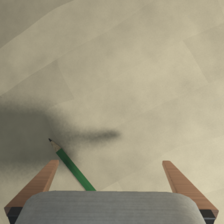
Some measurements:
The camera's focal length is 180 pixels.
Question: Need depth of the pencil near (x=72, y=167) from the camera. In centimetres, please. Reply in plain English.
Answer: Close to 19.8 centimetres.

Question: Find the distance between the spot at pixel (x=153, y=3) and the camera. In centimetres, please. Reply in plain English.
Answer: Somewhere near 19.3 centimetres.

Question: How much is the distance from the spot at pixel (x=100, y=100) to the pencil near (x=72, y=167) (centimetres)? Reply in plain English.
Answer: Approximately 8.2 centimetres.

